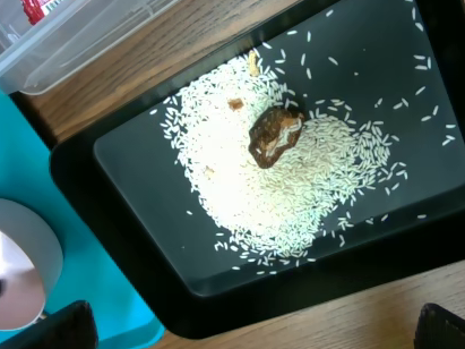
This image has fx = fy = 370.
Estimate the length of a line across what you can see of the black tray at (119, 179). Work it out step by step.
True span ≈ 19.6 cm
Edges: (241, 35), (321, 302)
Span in the image = √((321 - 241)² + (302 - 35)²) = 279 px
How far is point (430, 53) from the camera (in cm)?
22.3
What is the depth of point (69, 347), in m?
0.08
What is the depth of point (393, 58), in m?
0.23
